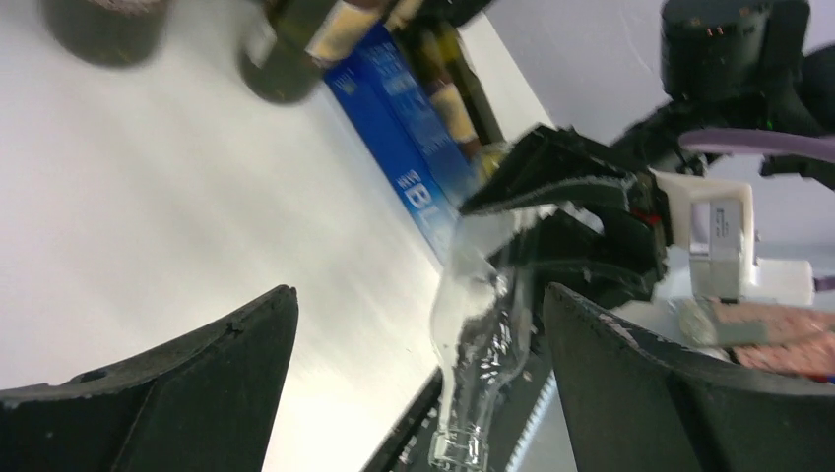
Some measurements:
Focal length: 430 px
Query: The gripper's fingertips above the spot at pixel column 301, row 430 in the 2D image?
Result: yes
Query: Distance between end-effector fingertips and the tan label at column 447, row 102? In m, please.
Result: 0.346 m
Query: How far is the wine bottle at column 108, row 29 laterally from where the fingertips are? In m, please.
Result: left 0.204 m
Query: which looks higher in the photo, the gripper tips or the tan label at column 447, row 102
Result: the tan label at column 447, row 102
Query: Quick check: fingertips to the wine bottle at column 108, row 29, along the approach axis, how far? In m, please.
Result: 0.203 m
